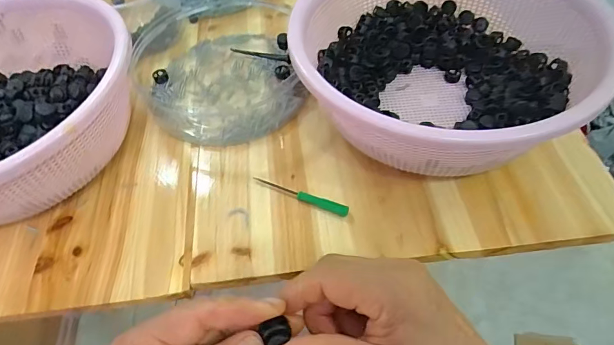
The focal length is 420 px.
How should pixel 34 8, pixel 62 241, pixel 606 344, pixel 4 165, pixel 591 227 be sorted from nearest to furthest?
pixel 4 165
pixel 591 227
pixel 62 241
pixel 34 8
pixel 606 344

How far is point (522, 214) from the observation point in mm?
368

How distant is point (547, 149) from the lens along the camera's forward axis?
39.1cm

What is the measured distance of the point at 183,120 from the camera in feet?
1.515

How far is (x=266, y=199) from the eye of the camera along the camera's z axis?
0.393 m

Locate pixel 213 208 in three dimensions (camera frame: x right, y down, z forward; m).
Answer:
(-0.089, 0.034, 0.394)

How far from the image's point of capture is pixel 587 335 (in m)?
1.084

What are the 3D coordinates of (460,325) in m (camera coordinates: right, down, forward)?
(0.076, 0.076, 0.207)

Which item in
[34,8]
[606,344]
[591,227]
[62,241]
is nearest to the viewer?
[591,227]

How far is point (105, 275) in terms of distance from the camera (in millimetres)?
362

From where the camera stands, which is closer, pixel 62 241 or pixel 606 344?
pixel 62 241

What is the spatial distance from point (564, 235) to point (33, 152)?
430 mm

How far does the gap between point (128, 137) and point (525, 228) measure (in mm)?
406

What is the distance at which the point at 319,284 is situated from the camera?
0.219 meters

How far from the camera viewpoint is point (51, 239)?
38.9 cm

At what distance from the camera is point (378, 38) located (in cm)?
46.9

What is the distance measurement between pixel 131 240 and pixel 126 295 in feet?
0.175

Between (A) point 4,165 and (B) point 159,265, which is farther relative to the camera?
(B) point 159,265

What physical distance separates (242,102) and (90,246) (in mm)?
210

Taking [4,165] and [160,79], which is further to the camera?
[160,79]

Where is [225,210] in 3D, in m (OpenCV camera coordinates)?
(-0.076, 0.036, 0.390)

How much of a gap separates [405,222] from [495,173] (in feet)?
0.334

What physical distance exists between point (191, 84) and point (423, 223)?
310 mm
